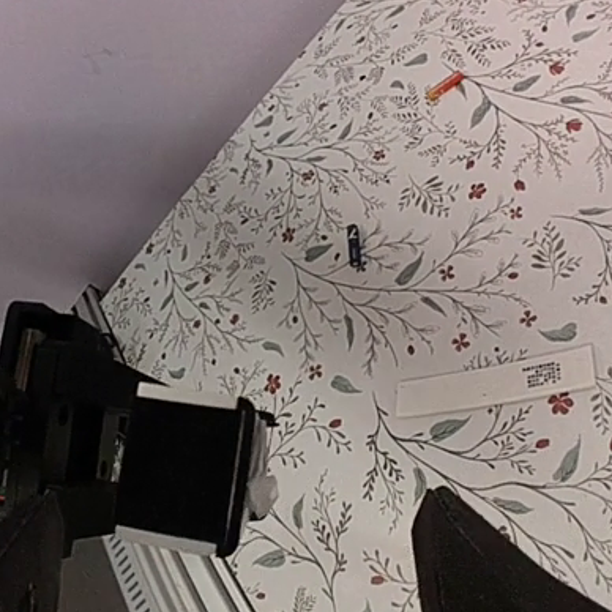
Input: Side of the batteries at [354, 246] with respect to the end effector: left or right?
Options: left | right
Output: right
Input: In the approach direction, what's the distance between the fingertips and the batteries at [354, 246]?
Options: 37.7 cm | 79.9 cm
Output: 37.7 cm
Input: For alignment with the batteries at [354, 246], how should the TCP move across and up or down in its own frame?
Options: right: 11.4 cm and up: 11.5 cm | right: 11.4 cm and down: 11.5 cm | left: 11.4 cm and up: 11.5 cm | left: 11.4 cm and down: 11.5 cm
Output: right: 11.4 cm and down: 11.5 cm
